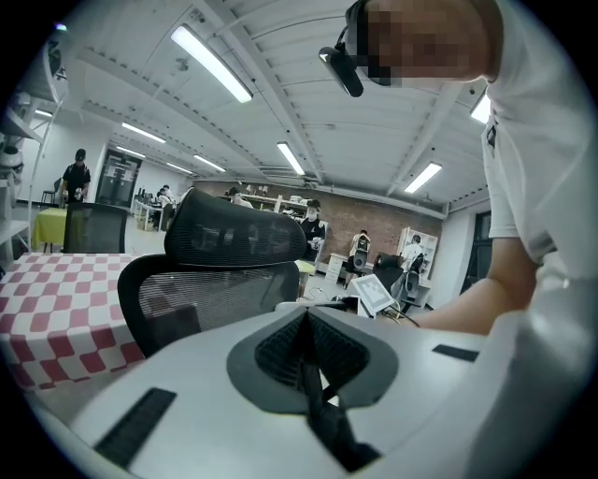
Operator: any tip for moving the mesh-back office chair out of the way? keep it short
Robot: Push it slowly by the backrest
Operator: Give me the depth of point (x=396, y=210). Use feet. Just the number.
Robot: 12.0
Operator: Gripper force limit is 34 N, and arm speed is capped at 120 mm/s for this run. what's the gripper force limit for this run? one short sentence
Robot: The gripper force limit is 34 N.
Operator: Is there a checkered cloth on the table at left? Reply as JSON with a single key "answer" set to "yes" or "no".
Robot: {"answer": "yes"}
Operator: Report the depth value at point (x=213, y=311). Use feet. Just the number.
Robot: 1.0
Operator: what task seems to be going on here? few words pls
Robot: Someone handling or setting up a gripper device
